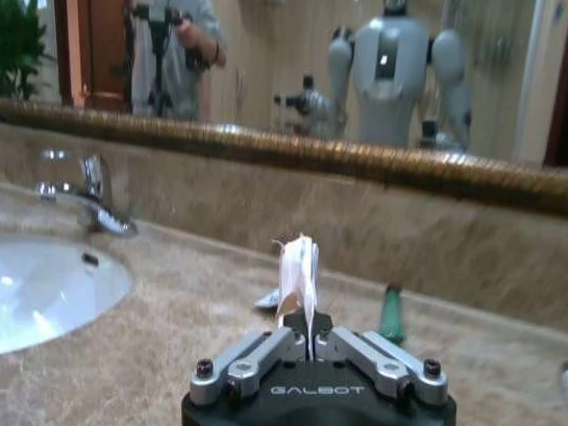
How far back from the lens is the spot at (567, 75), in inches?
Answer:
Approximately 52.0 in.
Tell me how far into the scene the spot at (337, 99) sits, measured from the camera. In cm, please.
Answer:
It's about 145.5 cm away.
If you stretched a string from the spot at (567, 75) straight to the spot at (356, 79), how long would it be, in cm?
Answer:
Just about 83.1 cm.
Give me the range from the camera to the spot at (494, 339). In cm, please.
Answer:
Around 46.6 cm.
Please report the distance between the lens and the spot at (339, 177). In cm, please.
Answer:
The depth is 58.5 cm.
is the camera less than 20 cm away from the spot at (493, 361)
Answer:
No
